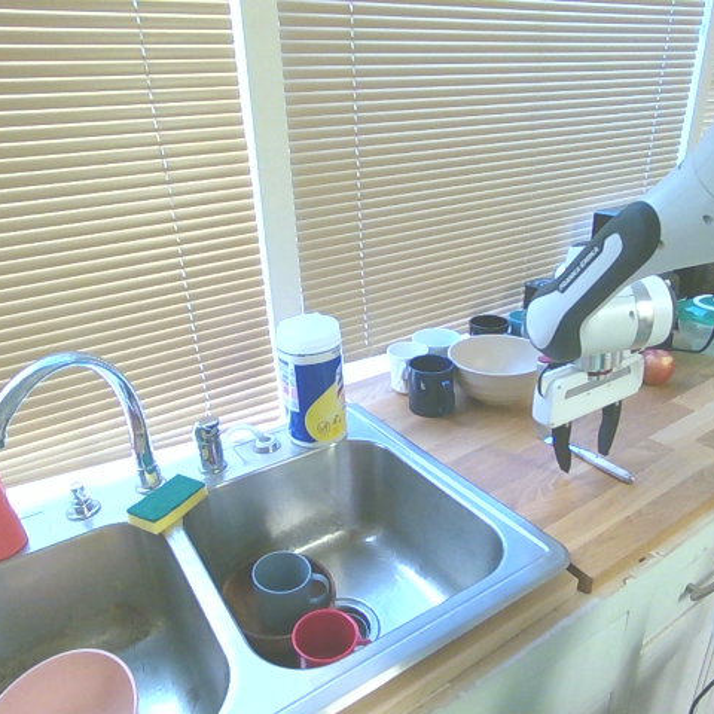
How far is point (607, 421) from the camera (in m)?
0.92
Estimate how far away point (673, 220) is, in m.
0.54
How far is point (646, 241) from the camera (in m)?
0.56
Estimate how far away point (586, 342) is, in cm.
70.6
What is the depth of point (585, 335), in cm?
69.8
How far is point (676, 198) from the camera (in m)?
0.54
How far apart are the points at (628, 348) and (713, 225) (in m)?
0.24
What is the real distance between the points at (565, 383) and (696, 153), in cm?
38.2
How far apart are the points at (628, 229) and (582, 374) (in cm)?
31.6
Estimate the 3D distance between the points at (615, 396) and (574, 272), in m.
0.32
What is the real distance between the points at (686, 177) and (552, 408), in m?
0.38
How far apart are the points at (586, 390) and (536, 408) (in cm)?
8.0
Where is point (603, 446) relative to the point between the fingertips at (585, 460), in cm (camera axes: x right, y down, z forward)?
3.4, -1.9, 1.3
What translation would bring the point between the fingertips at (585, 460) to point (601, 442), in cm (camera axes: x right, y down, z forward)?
3.2, -2.6, 1.3
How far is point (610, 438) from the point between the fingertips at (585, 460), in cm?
5.2
